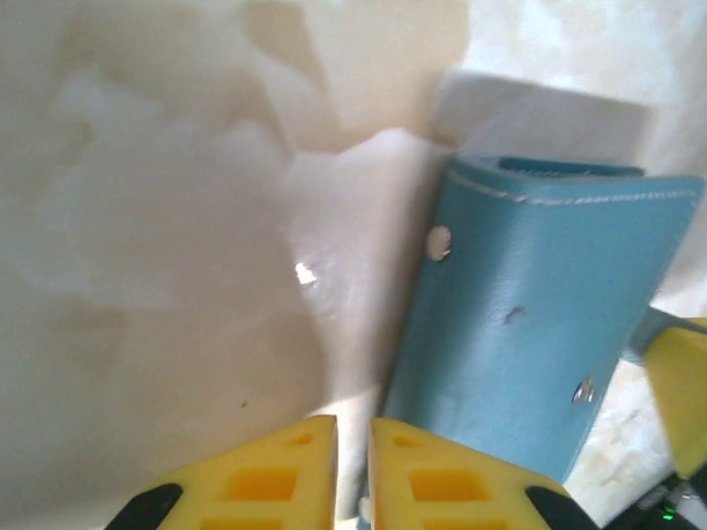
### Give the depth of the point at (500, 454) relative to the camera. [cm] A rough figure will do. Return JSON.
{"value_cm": 11}

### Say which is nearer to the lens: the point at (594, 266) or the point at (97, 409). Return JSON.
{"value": "point at (97, 409)"}

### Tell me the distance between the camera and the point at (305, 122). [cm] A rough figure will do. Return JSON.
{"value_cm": 7}

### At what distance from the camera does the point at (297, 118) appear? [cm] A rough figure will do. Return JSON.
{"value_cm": 7}

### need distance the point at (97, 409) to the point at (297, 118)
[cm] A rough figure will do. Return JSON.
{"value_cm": 5}

